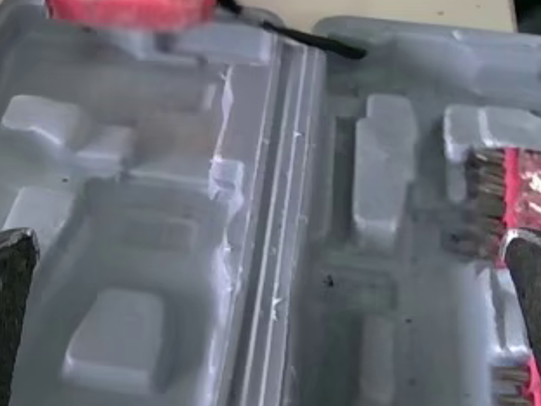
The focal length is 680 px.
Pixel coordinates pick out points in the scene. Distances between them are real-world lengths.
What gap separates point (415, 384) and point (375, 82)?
0.403ft

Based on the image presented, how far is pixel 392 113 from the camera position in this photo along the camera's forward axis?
24.6 cm

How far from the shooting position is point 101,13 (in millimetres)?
231

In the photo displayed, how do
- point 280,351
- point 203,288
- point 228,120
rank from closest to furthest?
point 280,351 → point 203,288 → point 228,120

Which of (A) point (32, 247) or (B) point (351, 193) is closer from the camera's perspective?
(A) point (32, 247)

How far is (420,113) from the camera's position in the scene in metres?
0.258

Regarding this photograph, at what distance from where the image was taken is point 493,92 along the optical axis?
27.0 cm

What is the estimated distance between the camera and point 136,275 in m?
0.208

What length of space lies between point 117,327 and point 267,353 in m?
0.045

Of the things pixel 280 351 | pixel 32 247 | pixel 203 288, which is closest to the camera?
pixel 32 247

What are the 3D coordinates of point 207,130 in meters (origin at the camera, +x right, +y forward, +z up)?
(-0.023, 0.248, 0.026)

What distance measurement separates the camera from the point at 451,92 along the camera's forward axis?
268 mm

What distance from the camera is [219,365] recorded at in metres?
0.181

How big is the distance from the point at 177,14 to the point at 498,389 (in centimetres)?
15.2

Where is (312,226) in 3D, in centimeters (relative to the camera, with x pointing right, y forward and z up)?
(1.3, 21.3, -0.7)

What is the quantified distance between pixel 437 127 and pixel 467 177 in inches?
1.02

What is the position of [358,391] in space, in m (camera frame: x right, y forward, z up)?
(0.023, 0.185, -0.050)

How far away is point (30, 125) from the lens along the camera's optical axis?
231 millimetres

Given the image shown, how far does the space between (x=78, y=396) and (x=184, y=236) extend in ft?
0.201

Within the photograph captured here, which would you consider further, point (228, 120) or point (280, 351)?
point (228, 120)

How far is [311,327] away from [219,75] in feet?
0.389

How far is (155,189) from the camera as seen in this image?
0.231m
